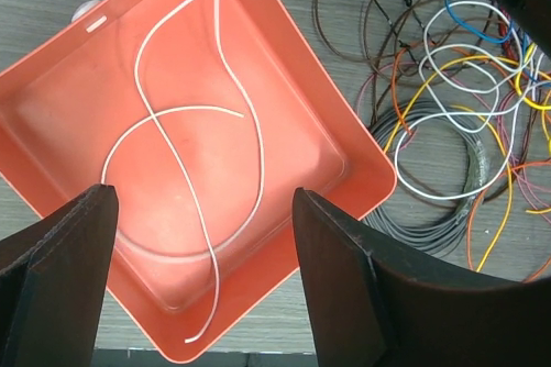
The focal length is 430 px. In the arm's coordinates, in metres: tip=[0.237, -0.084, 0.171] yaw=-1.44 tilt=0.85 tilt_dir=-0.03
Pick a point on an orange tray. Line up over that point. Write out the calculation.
Orange tray: at (47, 120)
Going straight down, the gripper lands at: (165, 160)
Error right in the image ≈ -0.078 m
Error up in the image ≈ 0.027 m
Image right, in the arm's axes = (cos(yaw), sin(yaw)) = (cos(-1.44), sin(-1.44)) = (0.130, -0.991)
Image up, in the arm's axes = (-sin(yaw), cos(yaw)) = (0.991, 0.130)
Move = error right × image right + error up × image up = -0.078 × (0.130, -0.991) + 0.027 × (0.991, 0.130) = (0.017, 0.081) m
New position = tip + move = (0.237, -0.084) + (0.017, 0.081) = (0.254, -0.003) m
Distance to move = √(0.017² + 0.081²) = 0.083 m
Lined up already (within 0.02 m)? 0.083 ≥ 0.02, so no
